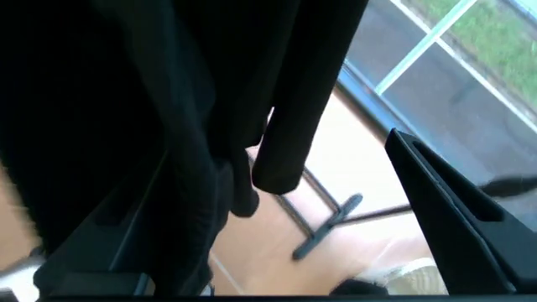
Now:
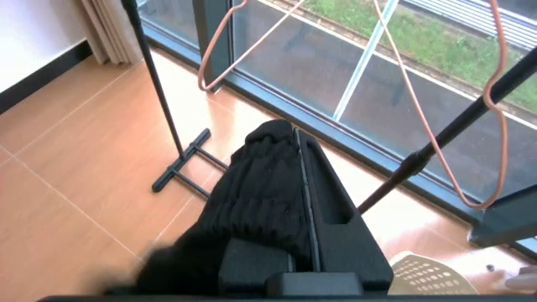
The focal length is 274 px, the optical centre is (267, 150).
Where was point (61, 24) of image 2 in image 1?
out of view
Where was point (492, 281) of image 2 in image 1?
out of view
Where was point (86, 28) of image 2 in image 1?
out of view
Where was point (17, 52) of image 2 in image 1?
out of view
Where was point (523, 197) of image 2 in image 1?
out of view
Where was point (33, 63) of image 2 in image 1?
out of view
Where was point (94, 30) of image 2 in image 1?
out of view
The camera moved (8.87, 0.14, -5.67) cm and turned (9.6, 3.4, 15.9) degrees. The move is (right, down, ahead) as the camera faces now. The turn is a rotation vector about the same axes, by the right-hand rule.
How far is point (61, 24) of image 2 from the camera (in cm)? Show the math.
In image 1: out of view, so can't triangulate
Depth: about 139.9 cm
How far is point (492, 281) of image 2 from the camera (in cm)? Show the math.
In image 1: out of view, so can't triangulate
Depth: about 106.7 cm
